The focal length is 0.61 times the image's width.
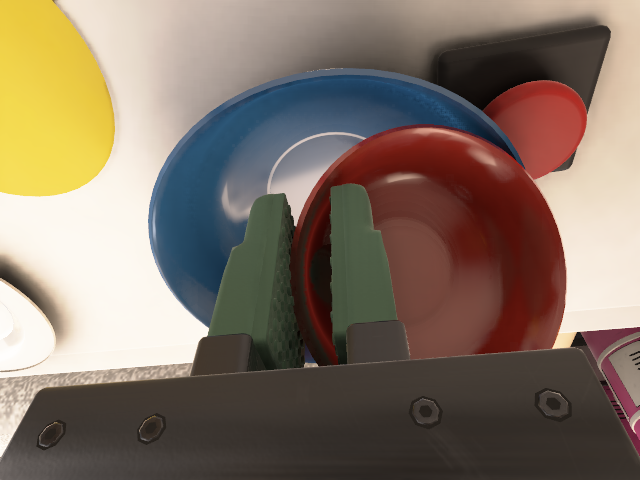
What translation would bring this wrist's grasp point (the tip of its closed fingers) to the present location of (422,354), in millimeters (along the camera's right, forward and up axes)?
(37, 11, -43)

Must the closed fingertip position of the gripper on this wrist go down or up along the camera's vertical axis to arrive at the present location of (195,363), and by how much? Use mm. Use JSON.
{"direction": "down", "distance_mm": 26}

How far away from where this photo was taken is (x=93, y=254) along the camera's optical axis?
24.3 cm

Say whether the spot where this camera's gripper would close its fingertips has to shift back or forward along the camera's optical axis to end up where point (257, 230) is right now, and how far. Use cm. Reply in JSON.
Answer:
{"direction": "back", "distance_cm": 2.4}

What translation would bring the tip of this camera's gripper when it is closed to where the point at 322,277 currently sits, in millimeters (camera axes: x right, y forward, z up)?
(1, 5, -15)

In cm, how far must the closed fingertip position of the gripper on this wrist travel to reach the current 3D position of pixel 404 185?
3.9

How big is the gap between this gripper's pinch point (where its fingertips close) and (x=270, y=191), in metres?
0.074

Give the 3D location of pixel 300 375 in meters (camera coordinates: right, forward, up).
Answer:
(-0.003, 0.066, -0.023)

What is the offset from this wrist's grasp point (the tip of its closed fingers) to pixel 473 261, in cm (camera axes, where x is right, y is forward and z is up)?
(5.9, 2.0, -1.0)

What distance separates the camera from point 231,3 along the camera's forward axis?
0.151 metres

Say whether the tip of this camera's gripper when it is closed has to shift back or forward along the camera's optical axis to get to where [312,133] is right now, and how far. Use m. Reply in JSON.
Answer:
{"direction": "forward", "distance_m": 0.046}

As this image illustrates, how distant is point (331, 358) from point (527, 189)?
8.4 cm

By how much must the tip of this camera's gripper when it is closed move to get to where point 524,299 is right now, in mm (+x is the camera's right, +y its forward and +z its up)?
(72, 8, -22)

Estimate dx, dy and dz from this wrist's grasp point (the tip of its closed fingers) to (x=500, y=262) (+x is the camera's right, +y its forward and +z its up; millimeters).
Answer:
(68, 16, -10)

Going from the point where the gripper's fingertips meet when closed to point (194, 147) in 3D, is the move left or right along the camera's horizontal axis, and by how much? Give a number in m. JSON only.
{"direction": "left", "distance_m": 0.043}

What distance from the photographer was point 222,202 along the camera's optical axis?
190mm

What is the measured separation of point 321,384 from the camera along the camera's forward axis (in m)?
0.065

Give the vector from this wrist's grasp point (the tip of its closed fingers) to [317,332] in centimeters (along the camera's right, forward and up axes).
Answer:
(0.0, -1.2, -2.9)

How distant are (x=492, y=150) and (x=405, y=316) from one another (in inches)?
2.54

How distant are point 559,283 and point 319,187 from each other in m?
0.085
